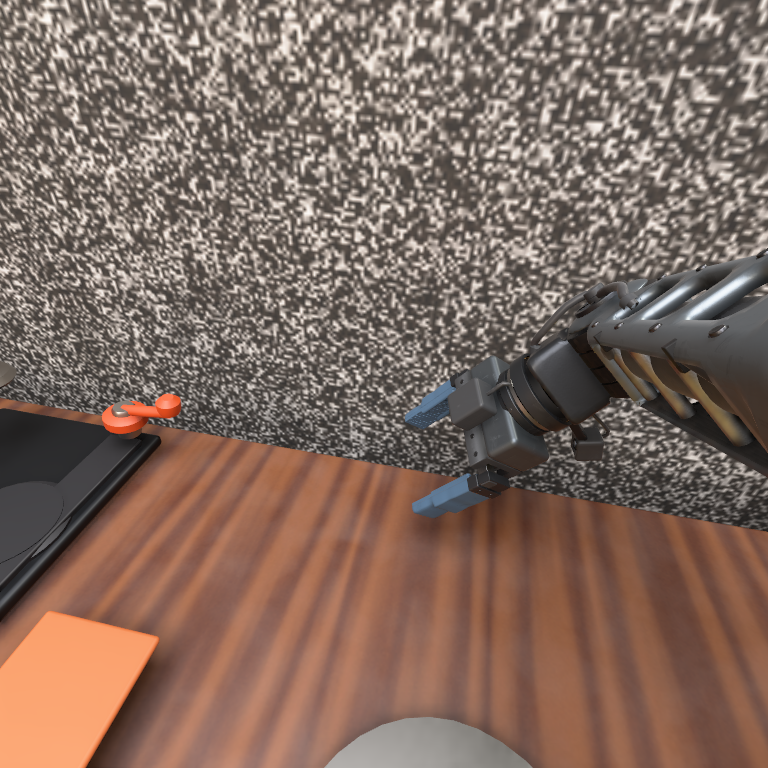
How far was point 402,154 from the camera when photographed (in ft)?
1.520

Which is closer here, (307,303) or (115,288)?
(307,303)

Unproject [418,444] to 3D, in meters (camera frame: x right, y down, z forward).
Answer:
(0.055, 0.096, 0.690)

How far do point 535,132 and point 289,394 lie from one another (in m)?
0.474

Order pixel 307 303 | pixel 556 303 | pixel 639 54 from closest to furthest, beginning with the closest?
pixel 639 54 < pixel 556 303 < pixel 307 303

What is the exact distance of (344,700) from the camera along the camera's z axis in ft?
1.040

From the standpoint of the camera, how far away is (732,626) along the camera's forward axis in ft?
1.233

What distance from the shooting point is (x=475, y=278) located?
523 mm

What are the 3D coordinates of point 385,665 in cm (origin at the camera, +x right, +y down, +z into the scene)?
(0.1, 21.9, 33.7)

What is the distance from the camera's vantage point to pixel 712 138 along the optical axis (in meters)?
0.407

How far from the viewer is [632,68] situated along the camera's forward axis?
1.278ft

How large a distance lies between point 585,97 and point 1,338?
0.920 metres

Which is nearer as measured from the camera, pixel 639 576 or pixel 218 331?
pixel 639 576

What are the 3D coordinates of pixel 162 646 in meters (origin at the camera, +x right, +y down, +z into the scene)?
(-0.174, 0.207, 0.341)

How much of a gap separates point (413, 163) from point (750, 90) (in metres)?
0.305

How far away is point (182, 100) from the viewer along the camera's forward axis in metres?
0.474

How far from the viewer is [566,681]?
334mm

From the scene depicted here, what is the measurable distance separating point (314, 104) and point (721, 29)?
0.368m

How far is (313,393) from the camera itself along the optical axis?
672mm

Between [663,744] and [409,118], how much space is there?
1.870 ft

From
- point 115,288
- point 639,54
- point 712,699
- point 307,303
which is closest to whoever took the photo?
point 712,699

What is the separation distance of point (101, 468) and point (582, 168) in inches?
23.17
